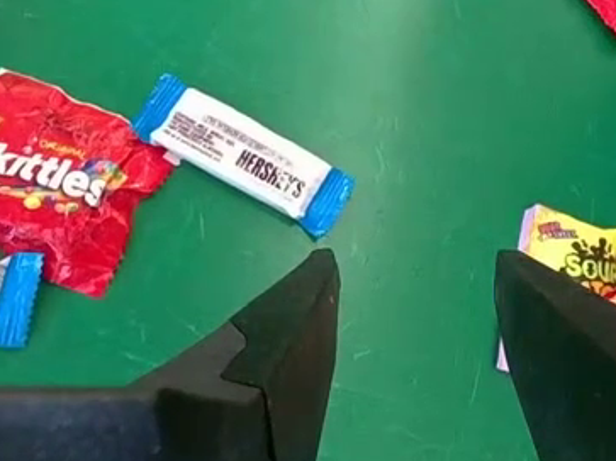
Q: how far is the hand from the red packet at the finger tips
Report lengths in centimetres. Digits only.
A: 17.1
